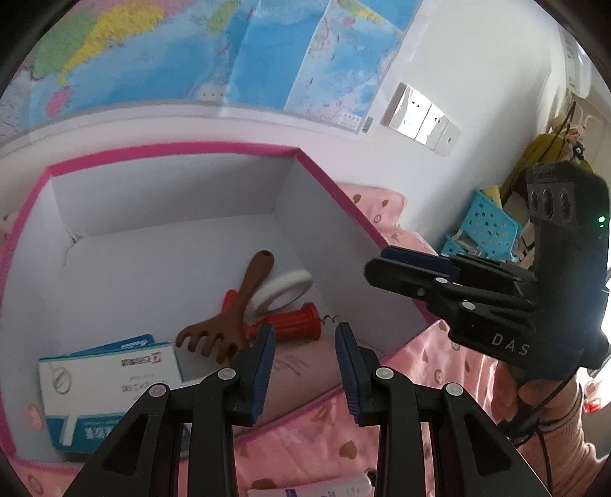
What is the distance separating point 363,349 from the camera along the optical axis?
0.313 ft

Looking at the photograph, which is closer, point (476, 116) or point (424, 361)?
point (424, 361)

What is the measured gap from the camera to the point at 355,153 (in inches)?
13.53

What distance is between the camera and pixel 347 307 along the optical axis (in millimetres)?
236

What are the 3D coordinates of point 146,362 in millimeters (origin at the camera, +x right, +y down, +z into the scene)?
(-102, 59, 115)

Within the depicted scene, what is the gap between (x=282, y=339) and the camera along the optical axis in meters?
0.21

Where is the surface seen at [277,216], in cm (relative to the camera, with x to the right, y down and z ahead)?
(-4.0, -7.2, 31.8)

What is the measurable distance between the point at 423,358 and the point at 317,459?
0.18 m

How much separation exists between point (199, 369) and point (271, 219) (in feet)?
0.71

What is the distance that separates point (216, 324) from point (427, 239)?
774 millimetres

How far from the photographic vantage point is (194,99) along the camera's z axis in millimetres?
179

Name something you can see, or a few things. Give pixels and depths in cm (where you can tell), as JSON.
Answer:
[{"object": "red corkscrew", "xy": [290, 321], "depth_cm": 20.5}, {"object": "blue-and-white carton", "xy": [110, 378]}, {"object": "pink-rimmed box", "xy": [335, 187], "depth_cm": 22.2}, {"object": "brown rake", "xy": [229, 325], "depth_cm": 17.8}, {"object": "white tube", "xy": [317, 489]}]

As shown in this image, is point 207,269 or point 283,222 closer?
point 207,269

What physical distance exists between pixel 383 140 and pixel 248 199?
25.1 centimetres

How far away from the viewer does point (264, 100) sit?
0.716ft

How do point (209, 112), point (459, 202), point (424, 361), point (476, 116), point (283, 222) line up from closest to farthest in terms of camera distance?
1. point (209, 112)
2. point (424, 361)
3. point (283, 222)
4. point (476, 116)
5. point (459, 202)

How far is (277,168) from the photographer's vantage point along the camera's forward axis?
0.26m

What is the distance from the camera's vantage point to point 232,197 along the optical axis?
0.27 meters
